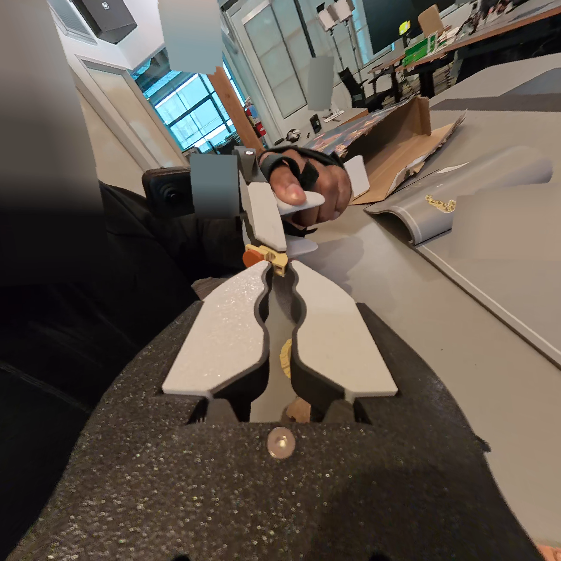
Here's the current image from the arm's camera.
Question: If you measured straight from the point at <142, 122> to the point at <469, 34> with a ruler, what would you get?
A) 5.65 metres
B) 3.79 metres
Answer: B

Question: Estimate the distance between the camera and the point at <62, 422>.
A) 0.18 metres
B) 0.10 metres
C) 0.32 metres
Answer: A

Question: what is distance of the point at <269, 446> to the camera
[metres]
Answer: 0.05 metres

Question: how much further back is the point at <424, 46> compared to the point at <469, 34>
A) 0.30 metres
B) 0.64 metres
C) 0.44 metres
Answer: B

Question: For this photo, is the point at <142, 122> or the point at <392, 111> closer to the camera?
A) the point at <142, 122>
B) the point at <392, 111>
Answer: B

Question: distance from camera to the point at <488, 65>?
A) 19.46 metres
B) 9.33 metres
C) 2.14 metres
D) 4.47 metres
Answer: C

Question: Between the point at <424, 46> and the point at <488, 65>, what's the distance?
A) 0.96 metres
B) 1.80 metres
Answer: A

Question: Please compute the straight-line distance between the point at <392, 111> and the point at <269, 446>.
A) 0.57 metres
B) 0.31 metres
Answer: A

